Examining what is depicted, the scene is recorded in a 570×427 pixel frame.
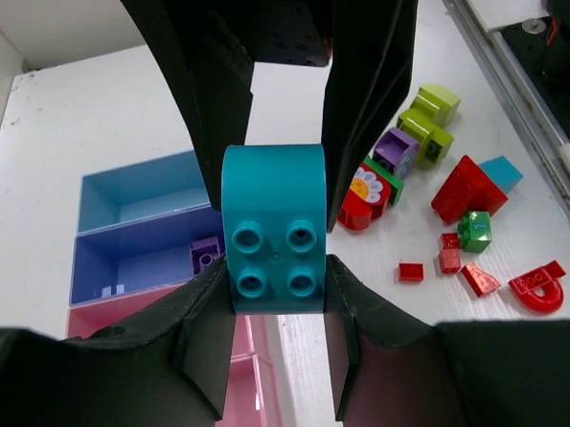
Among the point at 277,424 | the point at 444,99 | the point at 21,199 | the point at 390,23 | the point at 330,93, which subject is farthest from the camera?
the point at 21,199

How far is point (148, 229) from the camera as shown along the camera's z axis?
15.24 inches

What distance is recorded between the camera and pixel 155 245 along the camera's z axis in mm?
419

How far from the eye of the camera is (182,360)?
7.7 centimetres

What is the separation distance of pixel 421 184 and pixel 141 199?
0.336 meters

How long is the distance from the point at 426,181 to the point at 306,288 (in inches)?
13.59

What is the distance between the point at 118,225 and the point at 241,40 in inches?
10.77

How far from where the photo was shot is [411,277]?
0.371 metres

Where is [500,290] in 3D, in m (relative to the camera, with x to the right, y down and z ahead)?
(0.211, 0.075, 0.358)

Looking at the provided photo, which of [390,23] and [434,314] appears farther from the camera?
[434,314]

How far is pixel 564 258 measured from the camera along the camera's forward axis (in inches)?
14.31

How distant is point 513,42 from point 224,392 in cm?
57.3

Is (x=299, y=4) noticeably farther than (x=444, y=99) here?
No

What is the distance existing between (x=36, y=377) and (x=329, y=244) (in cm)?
37.6

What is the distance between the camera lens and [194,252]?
1.322 ft

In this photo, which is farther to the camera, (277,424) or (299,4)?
(277,424)

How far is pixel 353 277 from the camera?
0.373ft

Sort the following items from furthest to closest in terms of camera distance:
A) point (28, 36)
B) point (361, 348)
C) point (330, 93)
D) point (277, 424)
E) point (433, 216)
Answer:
point (28, 36)
point (433, 216)
point (277, 424)
point (330, 93)
point (361, 348)

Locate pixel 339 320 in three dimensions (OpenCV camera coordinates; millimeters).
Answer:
(13, 26, 90)

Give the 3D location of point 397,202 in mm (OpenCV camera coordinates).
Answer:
(125, -12, 415)

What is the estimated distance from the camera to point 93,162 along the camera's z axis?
1.698ft

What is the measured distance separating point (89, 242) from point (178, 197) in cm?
11.6

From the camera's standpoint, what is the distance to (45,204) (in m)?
0.496
